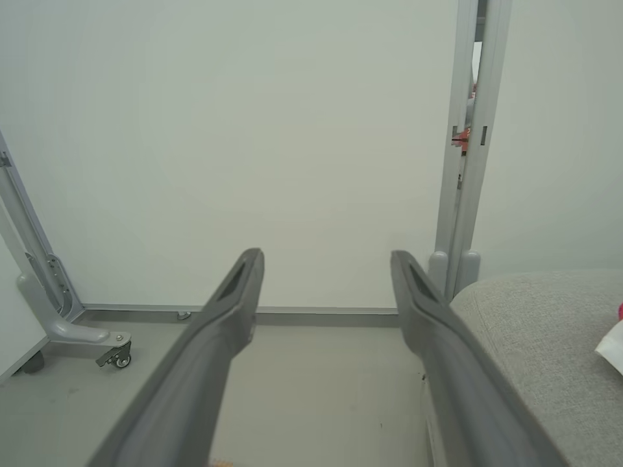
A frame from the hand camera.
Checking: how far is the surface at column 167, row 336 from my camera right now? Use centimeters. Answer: I'd estimate 84.3cm.
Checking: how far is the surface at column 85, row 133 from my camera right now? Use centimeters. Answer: I'd estimate 66.3cm.
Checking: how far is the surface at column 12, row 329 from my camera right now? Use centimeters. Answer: I'd estimate 67.4cm.
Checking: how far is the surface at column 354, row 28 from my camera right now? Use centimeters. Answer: I'd estimate 53.2cm.
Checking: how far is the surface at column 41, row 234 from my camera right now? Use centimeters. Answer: I'd estimate 78.2cm.
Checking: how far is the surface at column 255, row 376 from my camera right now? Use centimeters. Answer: I'd estimate 70.7cm.
